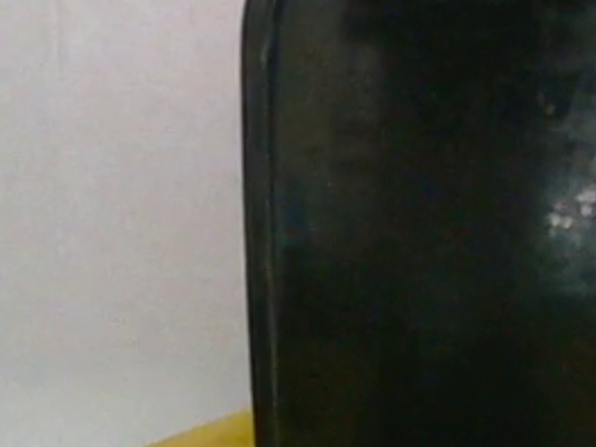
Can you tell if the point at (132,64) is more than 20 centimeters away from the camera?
No.
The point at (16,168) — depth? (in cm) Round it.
The camera is 17 centimeters from the point at (16,168).
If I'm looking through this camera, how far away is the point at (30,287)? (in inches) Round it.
It's 7 inches away.
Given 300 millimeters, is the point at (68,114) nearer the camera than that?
Yes.
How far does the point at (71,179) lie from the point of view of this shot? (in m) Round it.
0.16 meters.
